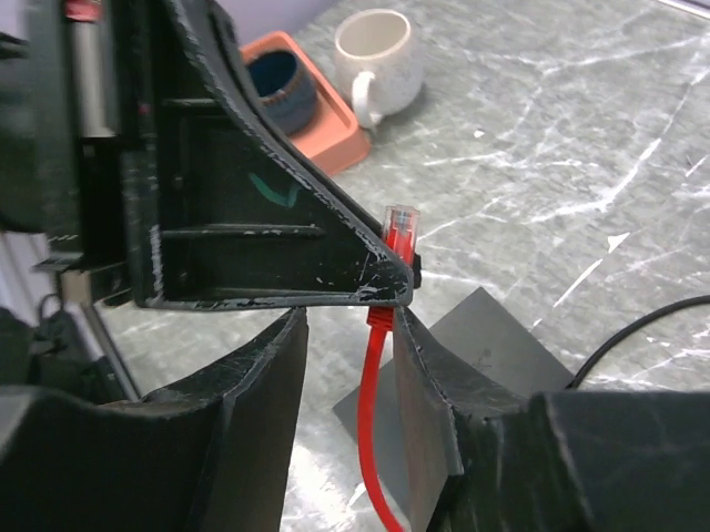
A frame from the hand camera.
Input: please estimate depth for the surface at x=266, y=185
No need to be exact.
Output: Close to 139 mm.
Input: What depth would a depth sensor at the camera report for the surface at x=52, y=142? No need to be exact.
Output: Approximately 115 mm.
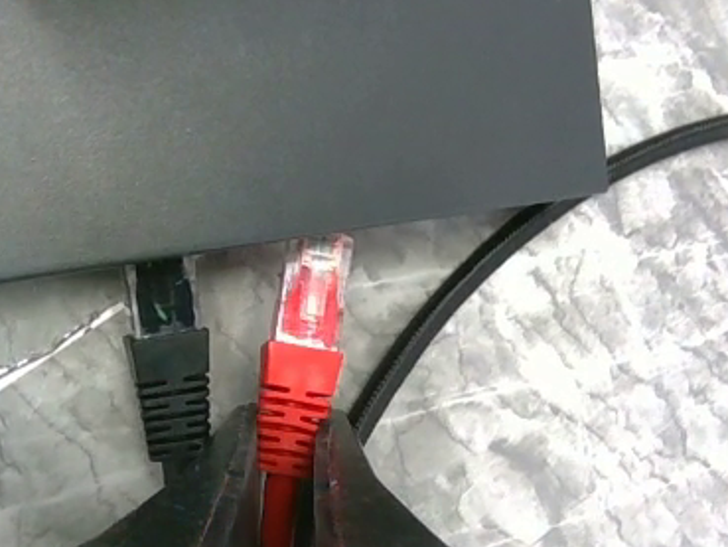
Input: please estimate depth for the surface at x=458, y=350
No need to be exact.
Output: Close to 171 mm.
Input: What depth would a depth sensor at the camera report for the surface at x=160, y=228? No need to be exact.
Output: Approximately 118 mm.
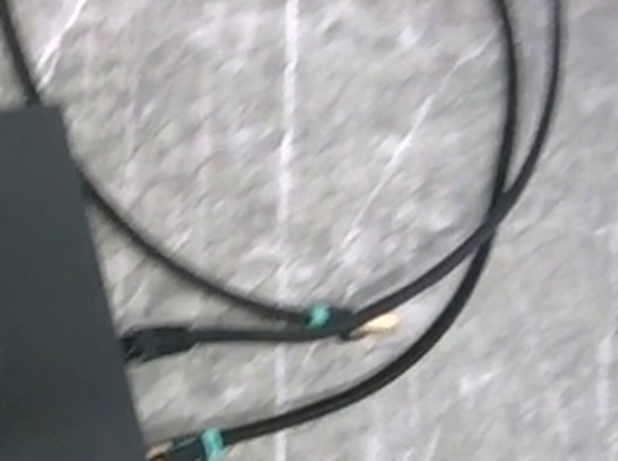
Input: please estimate depth for the surface at x=425, y=211
No need to be exact.
Output: Close to 450 mm.
Input: What depth would a depth sensor at the camera report for the surface at x=133, y=218? No need to be exact.
Output: Approximately 348 mm.
